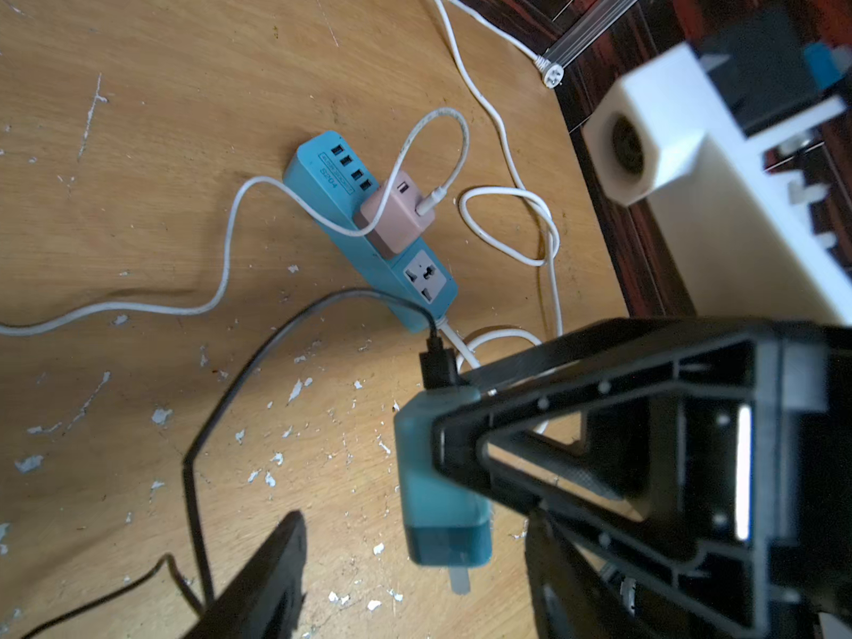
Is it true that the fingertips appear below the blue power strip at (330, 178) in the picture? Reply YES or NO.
YES.
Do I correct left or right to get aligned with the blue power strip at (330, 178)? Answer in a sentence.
That's left.
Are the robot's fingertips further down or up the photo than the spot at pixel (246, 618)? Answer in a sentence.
The robot's fingertips are further up in the photo.
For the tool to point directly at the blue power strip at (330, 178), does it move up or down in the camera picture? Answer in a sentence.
Move up in the image.
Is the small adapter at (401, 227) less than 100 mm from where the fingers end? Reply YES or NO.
NO
